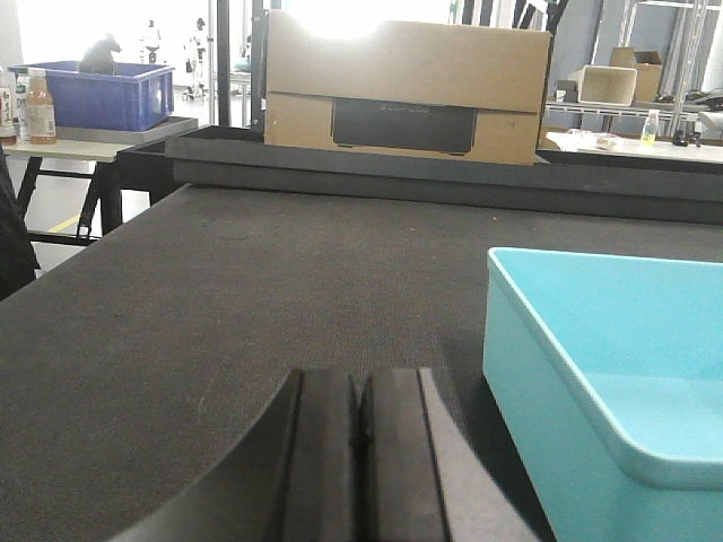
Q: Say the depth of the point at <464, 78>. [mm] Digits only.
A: 925
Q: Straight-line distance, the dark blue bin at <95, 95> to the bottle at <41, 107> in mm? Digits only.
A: 128
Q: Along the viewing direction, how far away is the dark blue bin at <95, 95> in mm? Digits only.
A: 1411
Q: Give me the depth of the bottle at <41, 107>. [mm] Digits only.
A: 1354
